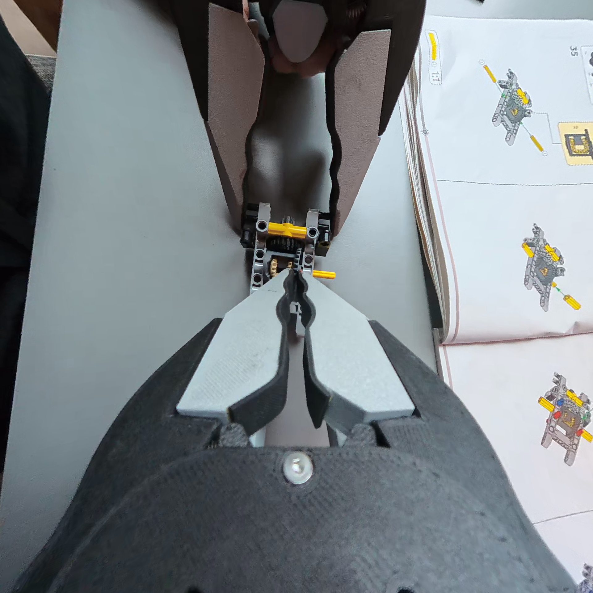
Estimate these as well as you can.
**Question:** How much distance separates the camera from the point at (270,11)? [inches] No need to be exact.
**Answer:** Around 4 inches

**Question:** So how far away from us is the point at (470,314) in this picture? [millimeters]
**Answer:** Around 169 millimeters

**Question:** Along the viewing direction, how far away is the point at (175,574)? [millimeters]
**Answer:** Around 38 millimeters

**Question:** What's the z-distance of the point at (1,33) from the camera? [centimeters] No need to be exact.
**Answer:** Around 15 centimeters

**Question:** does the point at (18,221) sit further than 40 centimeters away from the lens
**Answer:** No

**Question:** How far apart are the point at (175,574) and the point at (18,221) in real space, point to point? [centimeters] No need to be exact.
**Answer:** Around 21 centimeters

